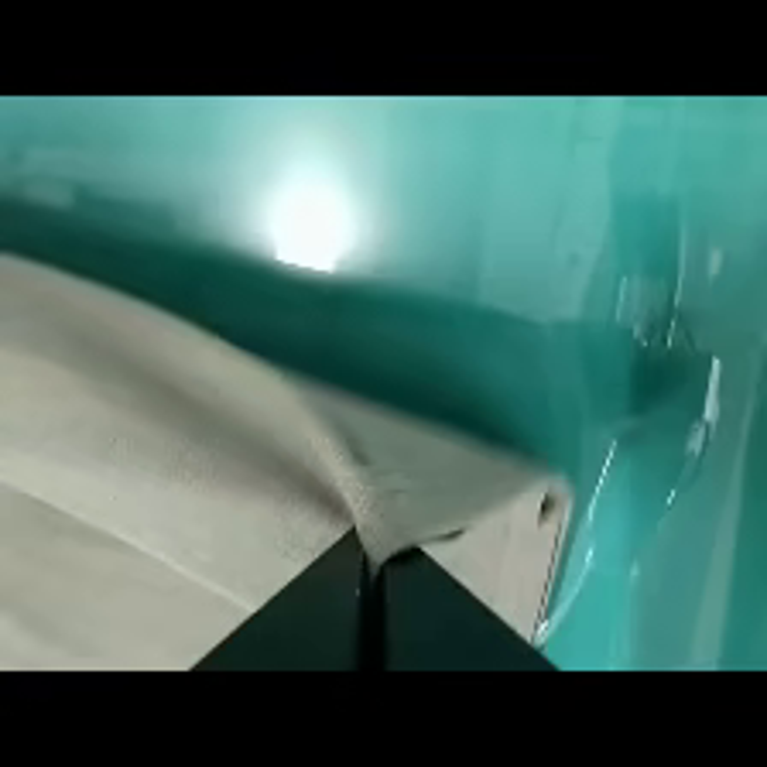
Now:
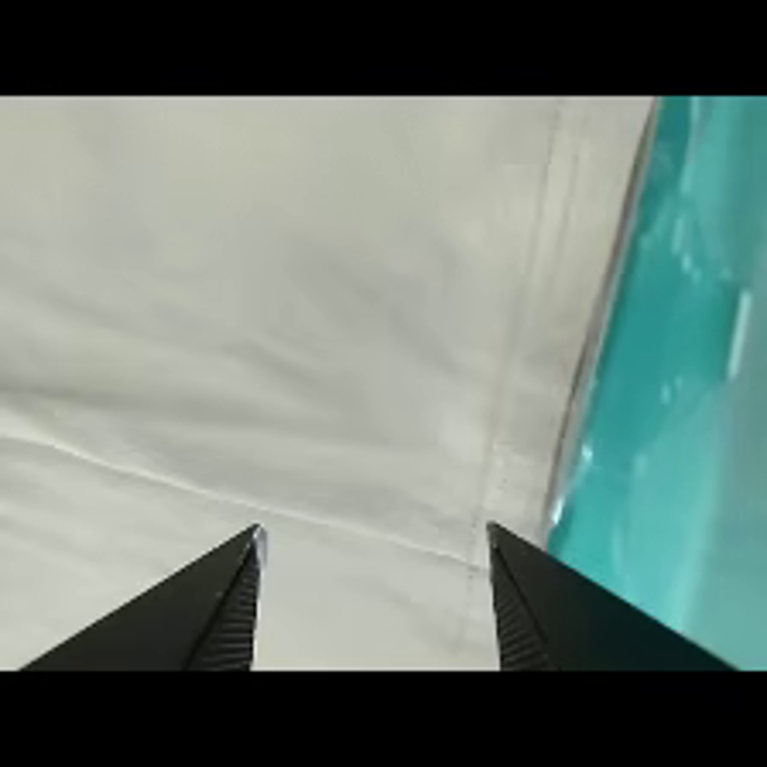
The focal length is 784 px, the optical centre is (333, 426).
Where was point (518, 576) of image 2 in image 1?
on the gripper
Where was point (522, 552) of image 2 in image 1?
on the gripper
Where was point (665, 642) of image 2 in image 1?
on the gripper
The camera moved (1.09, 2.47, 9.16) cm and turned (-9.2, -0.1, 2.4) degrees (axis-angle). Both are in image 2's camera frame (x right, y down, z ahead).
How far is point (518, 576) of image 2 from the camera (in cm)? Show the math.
Same point in image 1: it moves with the camera, so can't triangulate
Estimated depth ~ 13.9 cm
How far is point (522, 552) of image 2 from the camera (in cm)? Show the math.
Same point in image 1: it moves with the camera, so can't triangulate
Estimated depth ~ 14.8 cm
